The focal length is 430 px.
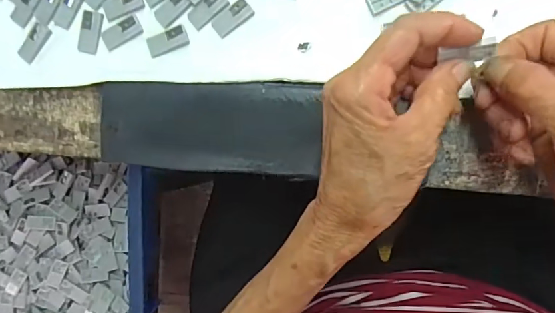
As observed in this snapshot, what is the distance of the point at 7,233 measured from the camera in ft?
1.478

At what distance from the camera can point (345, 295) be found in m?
0.313

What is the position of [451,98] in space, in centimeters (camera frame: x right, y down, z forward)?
(8.5, -2.8, 21.2)

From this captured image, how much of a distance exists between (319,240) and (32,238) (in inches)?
14.27

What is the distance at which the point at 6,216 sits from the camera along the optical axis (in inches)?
17.62

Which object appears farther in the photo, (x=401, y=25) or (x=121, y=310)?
(x=121, y=310)

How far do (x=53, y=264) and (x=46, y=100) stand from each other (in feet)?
0.705

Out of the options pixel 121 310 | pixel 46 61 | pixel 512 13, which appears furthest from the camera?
pixel 121 310

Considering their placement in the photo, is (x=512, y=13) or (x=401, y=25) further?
(x=512, y=13)

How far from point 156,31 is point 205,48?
39 millimetres

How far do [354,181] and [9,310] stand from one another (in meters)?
0.432

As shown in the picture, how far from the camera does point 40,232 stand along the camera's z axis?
1.473ft

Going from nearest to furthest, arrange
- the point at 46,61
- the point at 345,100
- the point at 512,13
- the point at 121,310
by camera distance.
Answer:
the point at 345,100
the point at 512,13
the point at 46,61
the point at 121,310

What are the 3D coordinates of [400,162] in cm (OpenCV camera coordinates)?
(5.7, 0.3, 20.0)

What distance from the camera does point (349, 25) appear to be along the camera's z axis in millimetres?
280

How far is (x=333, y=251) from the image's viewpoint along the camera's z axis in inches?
8.47

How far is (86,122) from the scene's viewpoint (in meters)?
0.306

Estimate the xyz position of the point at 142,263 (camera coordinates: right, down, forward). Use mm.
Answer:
(-129, 102, 412)

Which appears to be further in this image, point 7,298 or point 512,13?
point 7,298

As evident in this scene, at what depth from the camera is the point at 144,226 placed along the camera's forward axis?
0.413m

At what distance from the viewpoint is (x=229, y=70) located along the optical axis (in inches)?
10.95

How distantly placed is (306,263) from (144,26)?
7.63 inches

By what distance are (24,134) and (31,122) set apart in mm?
11
